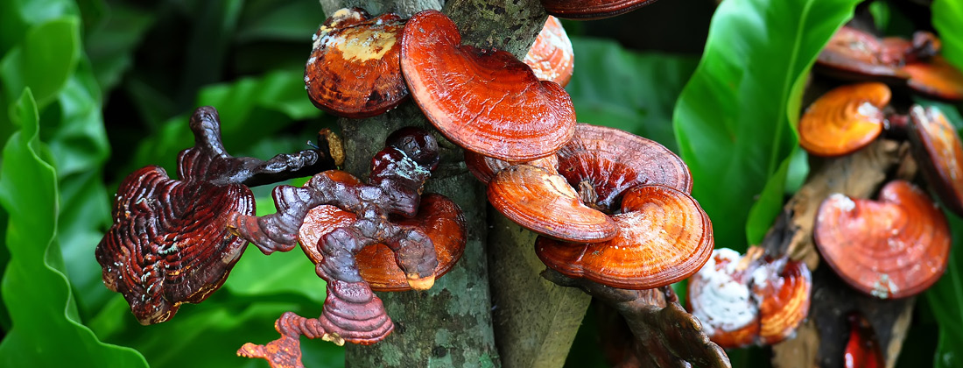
Q1. Please verify whether the lens is less than 1300 millimeters from the reishi mushroom near (188, 222). (yes/no)
A1. Yes.

Q2. Which one is closer up, the spot at (504, 86) or the spot at (458, 185)?
A2. The spot at (504, 86).

Q3. What's the z-distance of the shiny varnished cap near (639, 243) from the camera?
A3. Approx. 605 millimeters.

Q4. Tell me the distance between the camera and the glossy mushroom cap near (482, 94).
A4. Approx. 582 millimeters.

Q5. Say the depth of the spot at (340, 67).
A5. Approx. 614 millimeters.

Q6. Is distance camera to the spot at (669, 213) smaller than 1000 millimeters? (yes/no)
A6. Yes.

